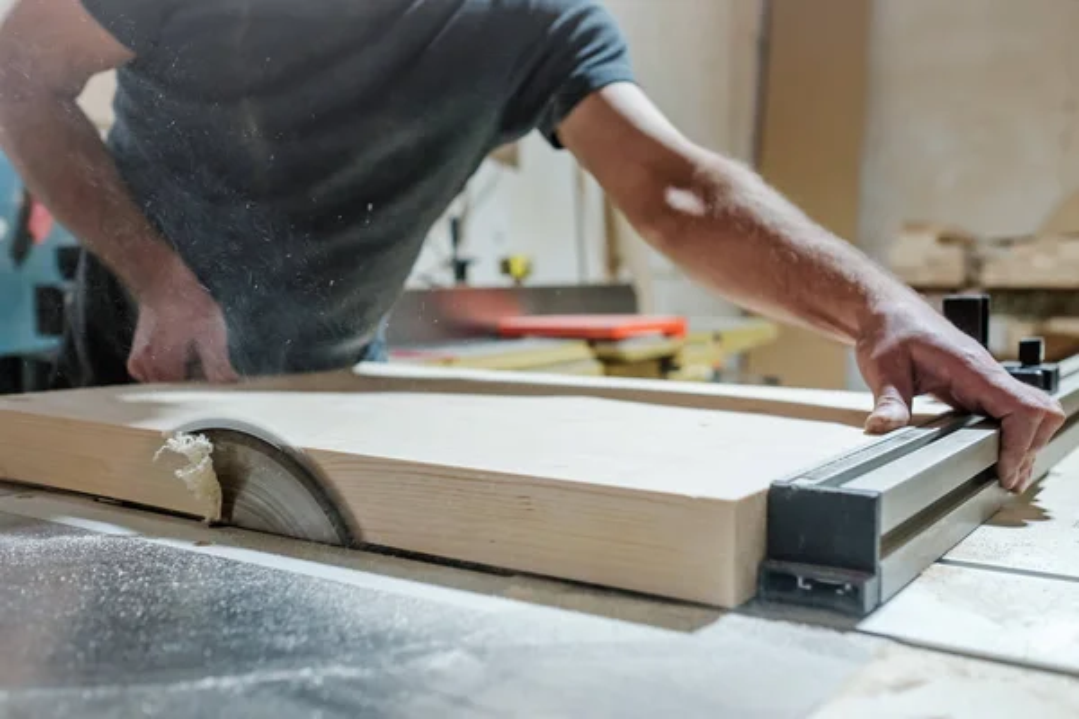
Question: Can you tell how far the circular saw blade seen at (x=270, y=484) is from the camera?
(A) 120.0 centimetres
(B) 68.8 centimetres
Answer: A

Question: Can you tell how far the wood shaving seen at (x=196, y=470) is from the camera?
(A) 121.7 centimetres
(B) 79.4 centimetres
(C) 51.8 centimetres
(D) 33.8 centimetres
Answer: A

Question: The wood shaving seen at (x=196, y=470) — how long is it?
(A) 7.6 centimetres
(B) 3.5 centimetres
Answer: A

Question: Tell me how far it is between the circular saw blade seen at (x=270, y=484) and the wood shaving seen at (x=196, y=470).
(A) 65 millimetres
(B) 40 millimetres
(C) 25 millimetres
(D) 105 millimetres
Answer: A

